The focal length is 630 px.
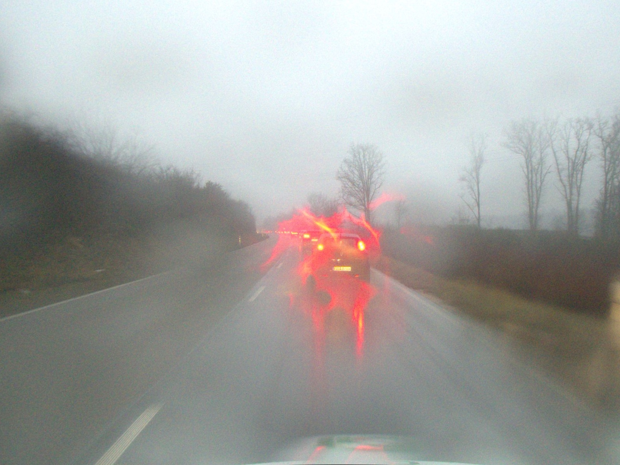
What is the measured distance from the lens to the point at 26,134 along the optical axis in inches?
932

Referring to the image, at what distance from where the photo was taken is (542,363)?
24.4 ft

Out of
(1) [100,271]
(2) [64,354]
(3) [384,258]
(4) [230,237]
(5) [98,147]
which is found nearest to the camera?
(2) [64,354]

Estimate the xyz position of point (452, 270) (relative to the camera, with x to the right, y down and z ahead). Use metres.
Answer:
(7.09, 1.82, 30.93)

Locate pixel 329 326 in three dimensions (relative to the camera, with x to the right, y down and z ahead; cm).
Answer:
(52, 240, 1668)

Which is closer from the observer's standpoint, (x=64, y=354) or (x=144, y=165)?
(x=64, y=354)

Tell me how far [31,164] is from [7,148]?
200cm

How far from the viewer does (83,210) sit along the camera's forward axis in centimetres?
2878

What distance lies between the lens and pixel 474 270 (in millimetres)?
27404

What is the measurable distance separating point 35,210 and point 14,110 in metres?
3.29

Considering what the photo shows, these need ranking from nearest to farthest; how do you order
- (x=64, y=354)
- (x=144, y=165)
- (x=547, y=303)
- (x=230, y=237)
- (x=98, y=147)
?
(x=64, y=354), (x=547, y=303), (x=98, y=147), (x=144, y=165), (x=230, y=237)

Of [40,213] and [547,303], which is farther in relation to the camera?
[40,213]

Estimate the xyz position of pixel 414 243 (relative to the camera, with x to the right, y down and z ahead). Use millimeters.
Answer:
(7364, 723, 43882)

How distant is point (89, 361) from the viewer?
748cm

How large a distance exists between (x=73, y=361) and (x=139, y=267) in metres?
17.1

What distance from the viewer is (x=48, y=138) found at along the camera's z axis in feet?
81.0

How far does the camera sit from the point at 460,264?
28.4m

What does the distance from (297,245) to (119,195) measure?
1332cm

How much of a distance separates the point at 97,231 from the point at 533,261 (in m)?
18.8

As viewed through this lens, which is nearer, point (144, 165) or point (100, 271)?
point (100, 271)

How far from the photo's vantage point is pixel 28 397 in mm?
5969

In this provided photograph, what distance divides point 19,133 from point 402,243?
101 ft

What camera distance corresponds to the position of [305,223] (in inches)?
1711
